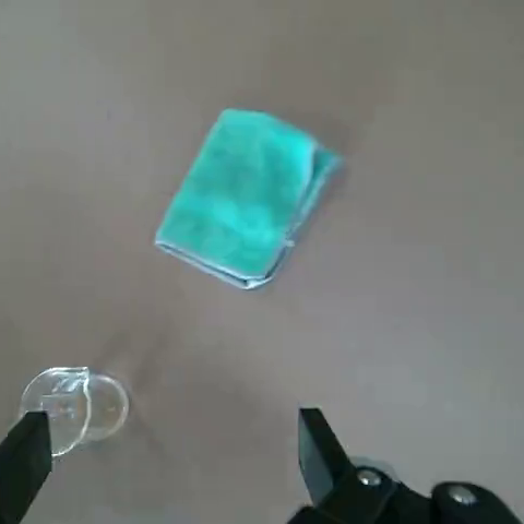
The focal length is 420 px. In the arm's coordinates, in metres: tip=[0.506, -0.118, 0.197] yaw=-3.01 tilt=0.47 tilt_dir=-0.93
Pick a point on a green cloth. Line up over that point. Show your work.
Green cloth: at (257, 179)
Spot straight below the gripper: (251, 400)
Offset right in the image ≈ 0.015 m
Offset up in the image ≈ 0.185 m
Image right, in the arm's axes = (cos(yaw), sin(yaw)) = (cos(-3.01), sin(-3.01)) = (-0.991, -0.131)
Image up, in the arm's axes = (-sin(yaw), cos(yaw)) = (0.131, -0.991)
Move = offset right × image right + offset up × image up = 0.015 × (-0.991, -0.131) + 0.185 × (0.131, -0.991) = (0.009, -0.185) m
Target = tip + move = (0.506, -0.118) + (0.009, -0.185) = (0.515, -0.303) m
Distance to move = √(0.009² + (-0.185)²) = 0.185 m
Lined up already (within 0.02 m)? 0.185 ≥ 0.02, so no
